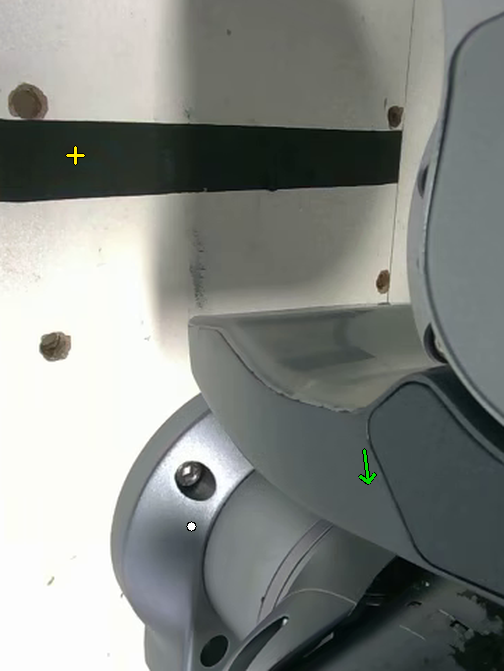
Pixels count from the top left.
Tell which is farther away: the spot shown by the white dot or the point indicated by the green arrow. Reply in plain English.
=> The more distant is the spot shown by the white dot.
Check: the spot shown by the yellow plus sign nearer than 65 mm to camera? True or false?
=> false
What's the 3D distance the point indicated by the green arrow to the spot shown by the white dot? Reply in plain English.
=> I get 110 mm.
